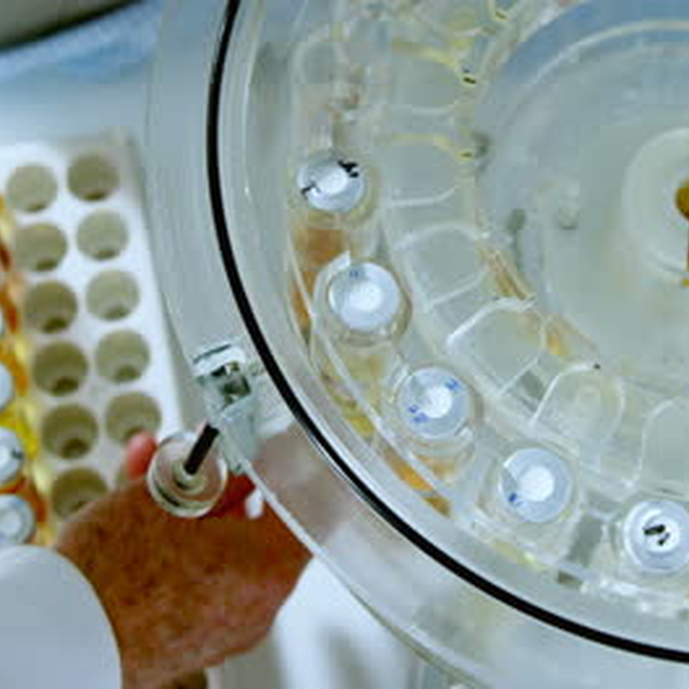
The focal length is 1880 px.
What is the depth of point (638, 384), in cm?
53.7
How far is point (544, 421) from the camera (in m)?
0.538
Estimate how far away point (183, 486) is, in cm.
58.7
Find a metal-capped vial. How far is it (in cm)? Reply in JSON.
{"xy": [661, 536], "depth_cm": 50.8}
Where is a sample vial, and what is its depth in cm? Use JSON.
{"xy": [358, 335], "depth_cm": 52.8}
